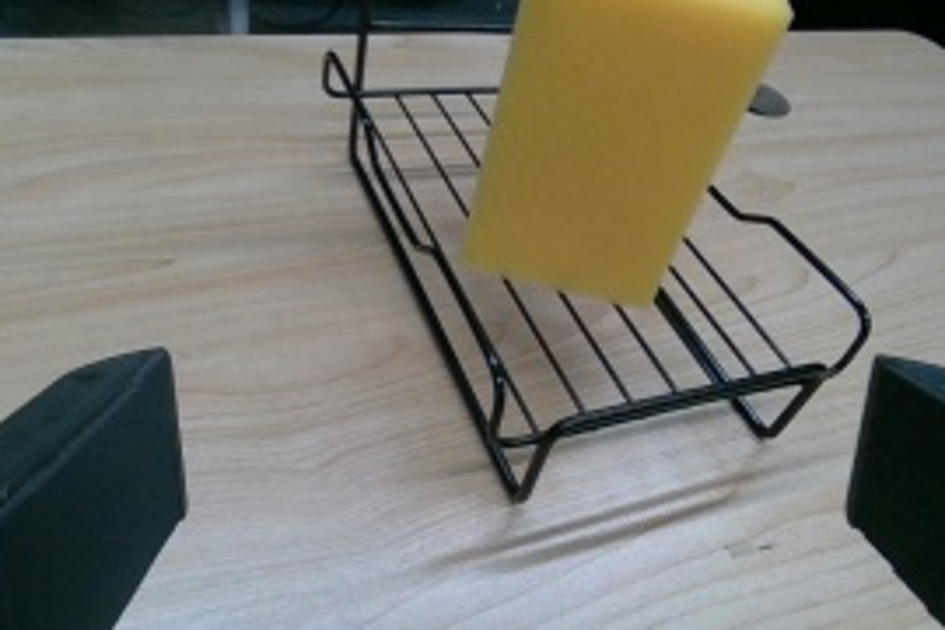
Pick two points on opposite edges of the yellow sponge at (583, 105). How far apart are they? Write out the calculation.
Actual span ≈ 6.7 cm
Opposite edges: (503, 85), (727, 141)
Span in the image = √((727 − 503)² + (141 − 85)²) = 231 px
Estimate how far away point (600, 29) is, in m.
0.20
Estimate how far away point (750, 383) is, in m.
0.24
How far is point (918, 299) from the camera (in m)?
0.36
